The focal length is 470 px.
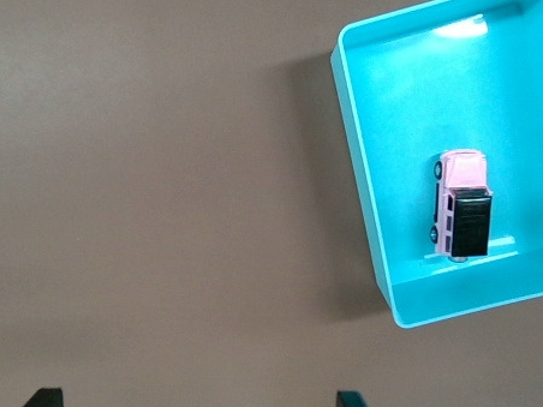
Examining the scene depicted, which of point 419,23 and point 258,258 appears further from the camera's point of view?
point 258,258

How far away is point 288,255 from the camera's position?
0.595 m

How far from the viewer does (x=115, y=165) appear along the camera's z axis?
56.3 cm

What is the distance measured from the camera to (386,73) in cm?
56.7

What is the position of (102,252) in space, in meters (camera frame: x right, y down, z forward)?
(-0.217, 0.063, 0.580)

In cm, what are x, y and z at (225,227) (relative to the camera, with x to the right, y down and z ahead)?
(-5.9, 3.1, 58.4)

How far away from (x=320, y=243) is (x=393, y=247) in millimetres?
94

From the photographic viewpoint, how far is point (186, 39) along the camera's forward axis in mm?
546

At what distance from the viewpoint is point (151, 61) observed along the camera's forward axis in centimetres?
54.7

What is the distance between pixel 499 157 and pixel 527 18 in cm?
15.7

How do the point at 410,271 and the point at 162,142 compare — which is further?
the point at 410,271

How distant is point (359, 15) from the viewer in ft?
1.823

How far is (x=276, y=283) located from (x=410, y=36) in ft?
1.101

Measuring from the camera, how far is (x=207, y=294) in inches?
23.50

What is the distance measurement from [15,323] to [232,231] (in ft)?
1.050

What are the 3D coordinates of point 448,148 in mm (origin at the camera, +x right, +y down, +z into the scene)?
(214, -66, 587)

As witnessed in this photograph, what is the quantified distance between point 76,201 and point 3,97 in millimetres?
150

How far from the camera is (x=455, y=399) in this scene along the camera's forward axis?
0.641m

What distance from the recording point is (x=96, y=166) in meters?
0.562

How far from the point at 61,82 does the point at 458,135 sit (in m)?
0.480
